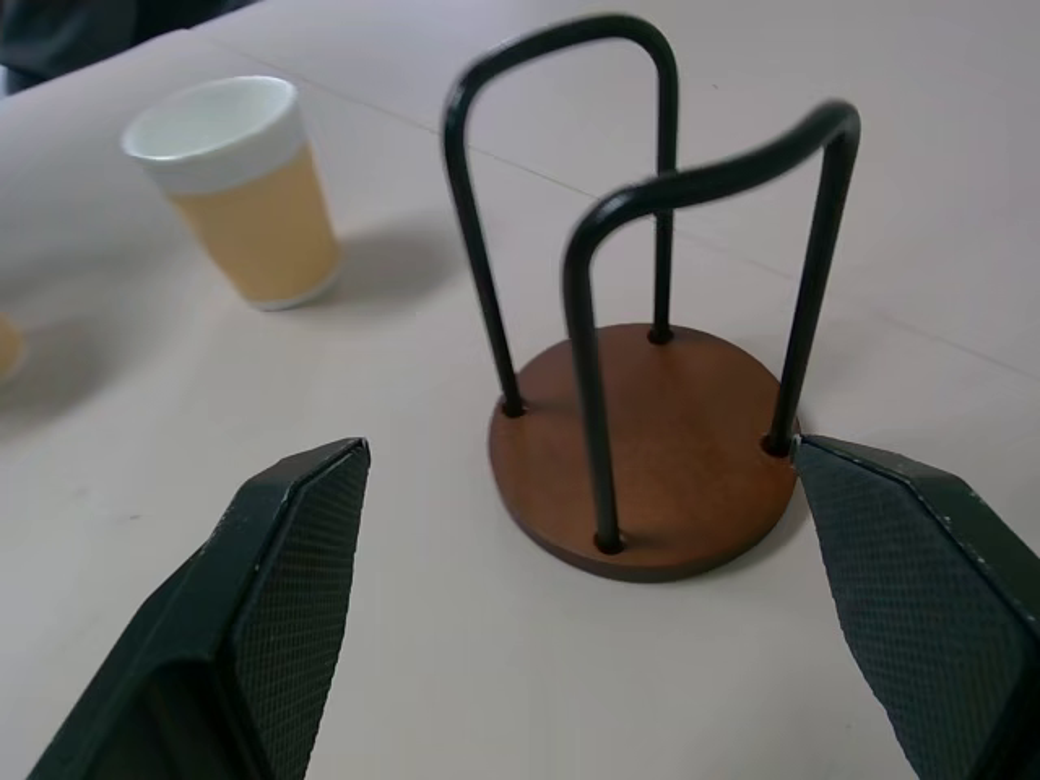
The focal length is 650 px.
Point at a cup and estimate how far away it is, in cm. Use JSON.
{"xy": [225, 150], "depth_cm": 25.2}
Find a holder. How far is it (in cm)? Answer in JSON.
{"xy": [699, 483], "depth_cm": 20.1}
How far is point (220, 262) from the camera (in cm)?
29.3
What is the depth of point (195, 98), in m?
0.29
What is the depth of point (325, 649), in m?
0.08
